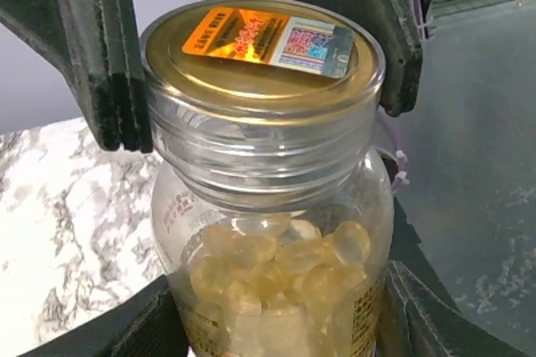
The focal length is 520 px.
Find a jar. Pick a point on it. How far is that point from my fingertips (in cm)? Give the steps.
Where the fingertips would meet: at (286, 274), depth ≈ 14.9 cm
Jar: at (272, 199), depth ≈ 8.6 cm
Ahead = object depth - fingertip depth = 8.6 - 14.9 = -6.3 cm
Right of the fingertips ≈ 0.1 cm
Down from the fingertips ≈ -2.0 cm
Straight-line distance = √(ahead² + right² + down²) = √((-6.3)² + 0.1² + (-2.0)²) = 6.6 cm
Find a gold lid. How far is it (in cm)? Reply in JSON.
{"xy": [222, 88], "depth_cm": 7.5}
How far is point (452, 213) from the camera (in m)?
0.501
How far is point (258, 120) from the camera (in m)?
0.073
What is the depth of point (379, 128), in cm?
60.7
